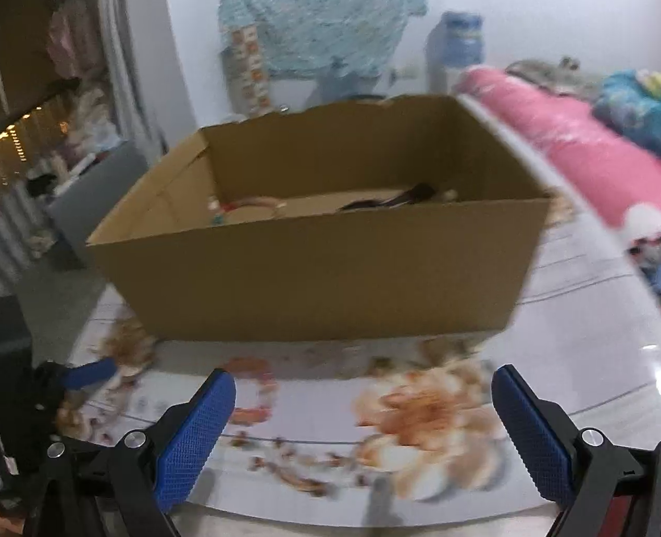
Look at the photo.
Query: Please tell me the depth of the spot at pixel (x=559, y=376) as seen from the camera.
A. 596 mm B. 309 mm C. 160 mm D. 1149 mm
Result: C.
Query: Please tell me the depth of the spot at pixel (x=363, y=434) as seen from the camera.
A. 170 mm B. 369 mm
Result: A.
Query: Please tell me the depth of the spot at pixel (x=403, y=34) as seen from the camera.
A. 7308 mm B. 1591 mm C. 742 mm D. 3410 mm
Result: B.
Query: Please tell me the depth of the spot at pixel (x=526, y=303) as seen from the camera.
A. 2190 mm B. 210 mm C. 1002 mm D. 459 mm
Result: B.
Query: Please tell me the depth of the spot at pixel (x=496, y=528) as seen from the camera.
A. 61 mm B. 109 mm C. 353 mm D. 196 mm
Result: B.
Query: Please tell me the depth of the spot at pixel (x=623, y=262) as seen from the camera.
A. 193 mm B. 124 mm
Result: A.
